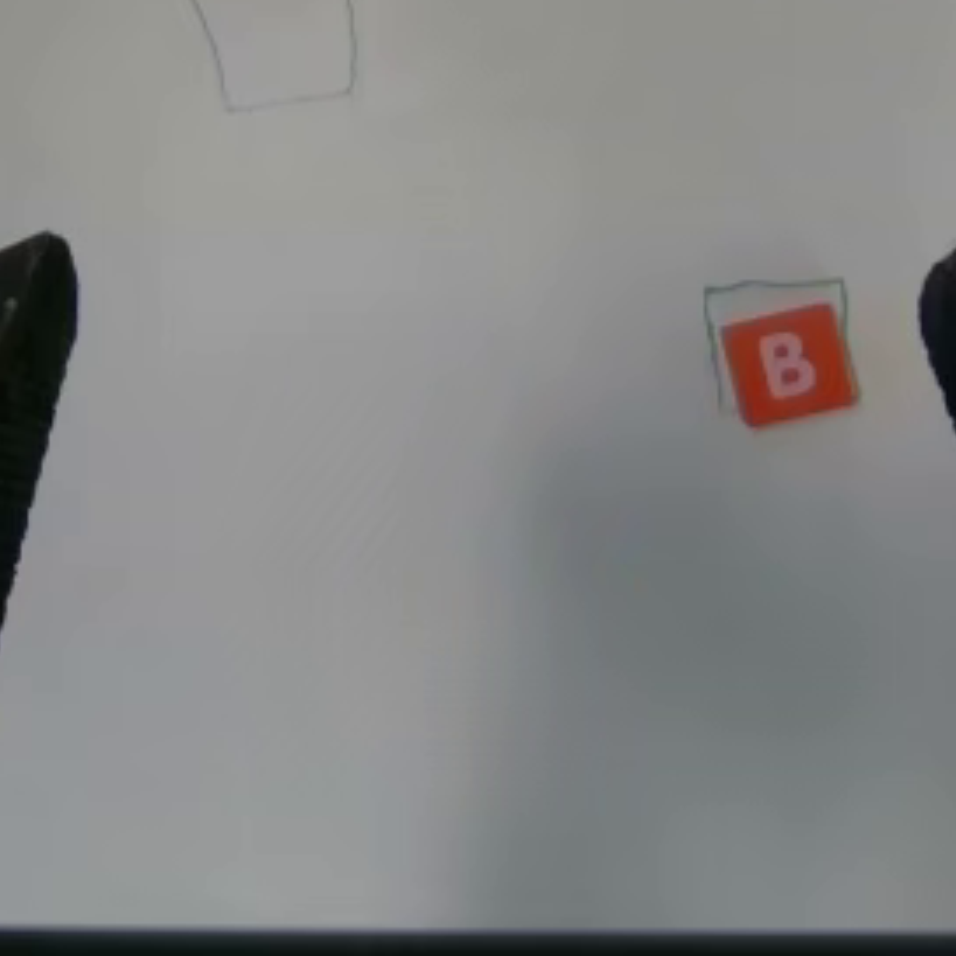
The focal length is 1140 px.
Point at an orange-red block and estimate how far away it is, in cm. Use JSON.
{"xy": [786, 344], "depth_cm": 31.6}
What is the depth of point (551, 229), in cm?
33.9
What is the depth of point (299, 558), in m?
0.352
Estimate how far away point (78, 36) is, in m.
0.360
